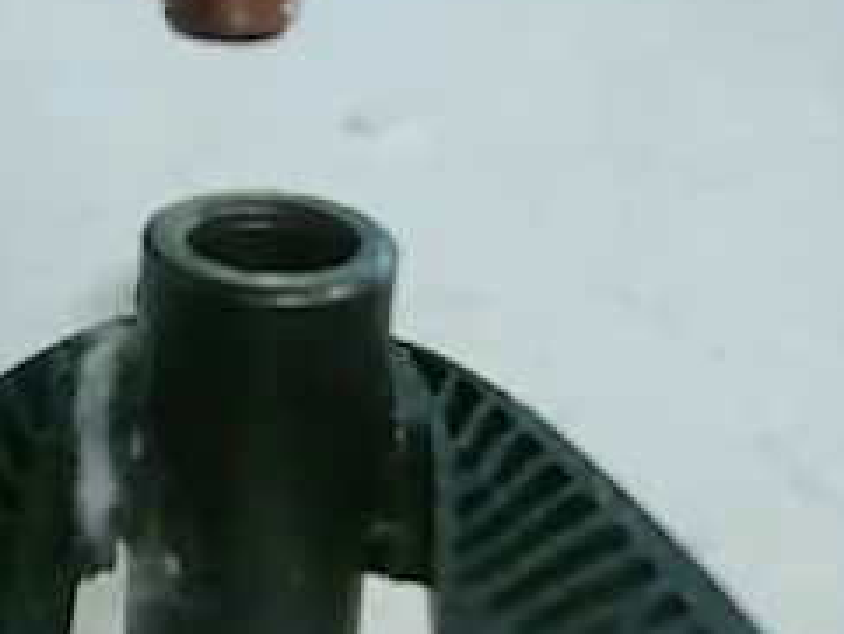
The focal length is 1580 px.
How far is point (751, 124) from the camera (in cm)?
37.5
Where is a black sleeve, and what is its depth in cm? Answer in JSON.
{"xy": [253, 432], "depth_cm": 11.9}
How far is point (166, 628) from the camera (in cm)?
12.6
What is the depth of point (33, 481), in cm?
11.2
